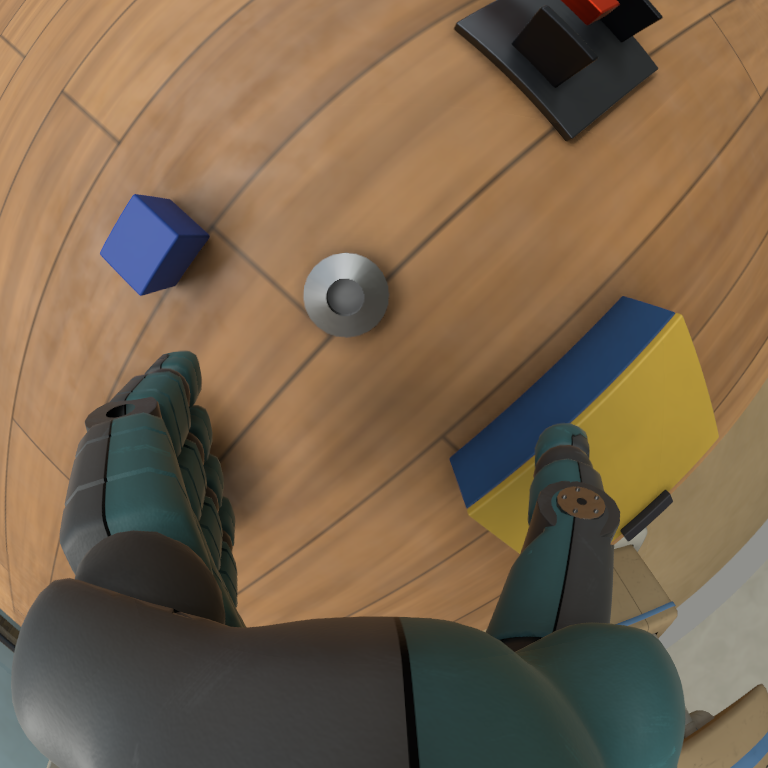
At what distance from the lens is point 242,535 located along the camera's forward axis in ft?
1.140

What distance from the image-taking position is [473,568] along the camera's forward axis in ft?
1.249

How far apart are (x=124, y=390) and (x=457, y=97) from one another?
27.9cm

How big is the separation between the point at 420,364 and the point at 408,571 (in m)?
0.252

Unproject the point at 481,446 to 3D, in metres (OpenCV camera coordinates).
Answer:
(0.082, 0.053, 0.290)

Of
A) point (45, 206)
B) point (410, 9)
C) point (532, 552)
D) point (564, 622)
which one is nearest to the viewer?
point (564, 622)

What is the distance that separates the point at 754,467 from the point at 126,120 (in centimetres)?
329.9

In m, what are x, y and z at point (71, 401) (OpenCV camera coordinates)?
(-0.336, 0.019, 0.280)

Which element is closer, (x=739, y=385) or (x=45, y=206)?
(x=45, y=206)

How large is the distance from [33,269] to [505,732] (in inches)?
17.52

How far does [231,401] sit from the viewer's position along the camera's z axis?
0.943 ft

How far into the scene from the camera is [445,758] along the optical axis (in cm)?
1.5

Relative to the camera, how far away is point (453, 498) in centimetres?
33.5

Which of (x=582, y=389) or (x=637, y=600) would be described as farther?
(x=637, y=600)

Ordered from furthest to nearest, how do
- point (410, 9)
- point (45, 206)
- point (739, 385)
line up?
point (739, 385)
point (45, 206)
point (410, 9)

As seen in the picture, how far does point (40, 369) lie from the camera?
0.264 metres

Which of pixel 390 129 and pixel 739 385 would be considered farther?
pixel 739 385

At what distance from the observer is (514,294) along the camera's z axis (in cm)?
26.3

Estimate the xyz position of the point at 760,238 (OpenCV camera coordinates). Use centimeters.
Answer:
(46.3, -17.9, 23.4)

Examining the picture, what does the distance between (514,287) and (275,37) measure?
282 mm

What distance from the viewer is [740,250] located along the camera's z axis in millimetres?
242

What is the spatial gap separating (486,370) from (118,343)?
1.077 ft

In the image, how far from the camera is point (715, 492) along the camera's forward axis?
155.2 cm
